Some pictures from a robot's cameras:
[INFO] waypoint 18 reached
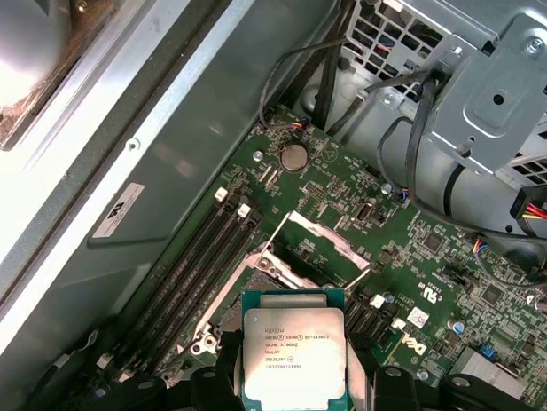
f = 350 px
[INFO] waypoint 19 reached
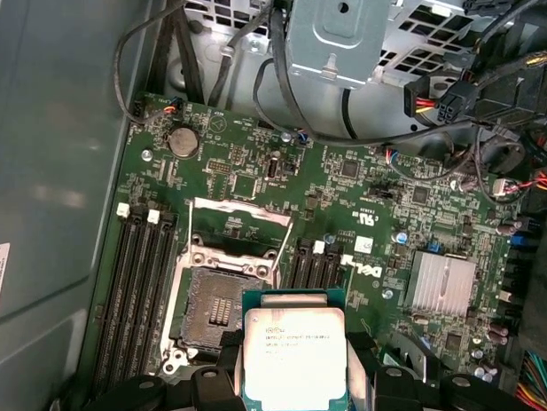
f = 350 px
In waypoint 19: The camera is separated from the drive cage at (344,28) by 17.7 centimeters.
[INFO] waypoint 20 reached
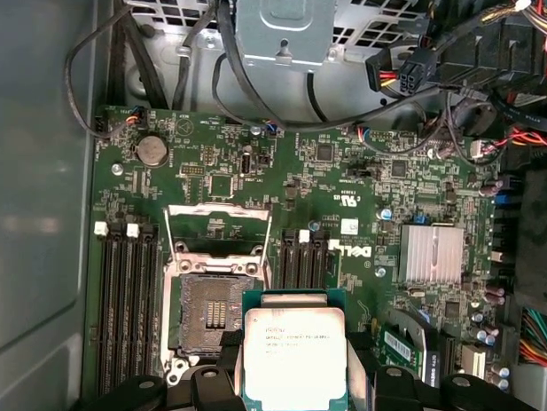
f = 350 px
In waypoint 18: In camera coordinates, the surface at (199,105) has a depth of 16.5 centimeters.
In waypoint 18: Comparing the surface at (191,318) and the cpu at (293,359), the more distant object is the surface at (191,318).
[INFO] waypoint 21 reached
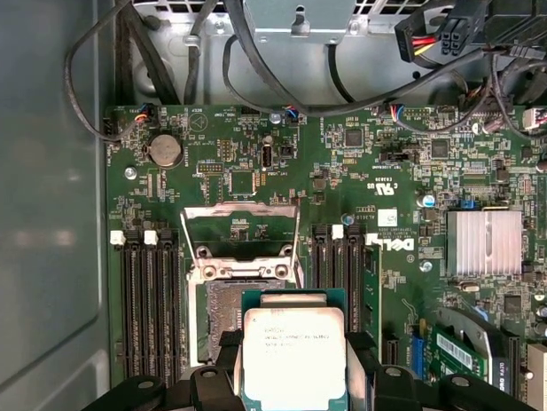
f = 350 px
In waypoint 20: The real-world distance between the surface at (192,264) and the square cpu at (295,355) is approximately 12.4 centimeters.
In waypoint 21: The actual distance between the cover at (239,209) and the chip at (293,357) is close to 11.3 centimeters.
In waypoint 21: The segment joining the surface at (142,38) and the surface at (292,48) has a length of 10.0 centimeters.
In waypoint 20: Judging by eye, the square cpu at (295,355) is 14.2 centimeters from the camera.
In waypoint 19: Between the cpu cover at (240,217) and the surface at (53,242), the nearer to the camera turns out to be the surface at (53,242).
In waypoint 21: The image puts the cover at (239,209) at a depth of 22.3 centimeters.
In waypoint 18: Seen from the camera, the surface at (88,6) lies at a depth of 29.9 centimeters.
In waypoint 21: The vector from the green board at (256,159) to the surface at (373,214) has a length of 8.6 centimeters.
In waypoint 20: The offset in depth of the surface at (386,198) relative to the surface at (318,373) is 12.3 centimeters.
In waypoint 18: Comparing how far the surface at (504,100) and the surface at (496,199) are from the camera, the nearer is the surface at (504,100).
